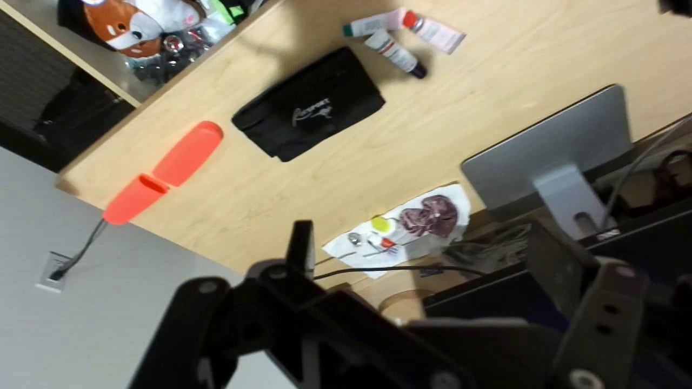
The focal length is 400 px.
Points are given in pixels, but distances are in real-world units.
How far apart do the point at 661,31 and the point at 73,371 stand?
57.10 inches

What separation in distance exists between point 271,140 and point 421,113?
8.08 inches

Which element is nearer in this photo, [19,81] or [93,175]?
[93,175]

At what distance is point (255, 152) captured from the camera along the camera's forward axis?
0.543 meters

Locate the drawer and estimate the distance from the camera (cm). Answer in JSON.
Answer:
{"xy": [121, 81], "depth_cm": 59.3}

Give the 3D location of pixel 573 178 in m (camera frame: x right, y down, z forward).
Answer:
(0.370, -0.029, 0.653)

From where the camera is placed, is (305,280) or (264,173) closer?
(305,280)

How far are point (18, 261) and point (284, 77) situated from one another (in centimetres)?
111.4

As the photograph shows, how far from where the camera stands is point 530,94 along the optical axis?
0.541m

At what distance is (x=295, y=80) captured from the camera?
17.99 inches

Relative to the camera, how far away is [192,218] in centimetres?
62.2

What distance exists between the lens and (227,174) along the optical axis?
0.565 meters

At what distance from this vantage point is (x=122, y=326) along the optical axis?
125.4 cm

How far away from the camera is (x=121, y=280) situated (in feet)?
4.348

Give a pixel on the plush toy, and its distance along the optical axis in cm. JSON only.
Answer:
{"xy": [127, 27], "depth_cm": 51.2}

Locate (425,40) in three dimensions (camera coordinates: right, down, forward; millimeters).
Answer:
(88, -177, 452)

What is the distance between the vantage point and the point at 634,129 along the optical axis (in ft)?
2.040

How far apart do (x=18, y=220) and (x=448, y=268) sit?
1.233 meters

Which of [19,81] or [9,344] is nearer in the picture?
[9,344]
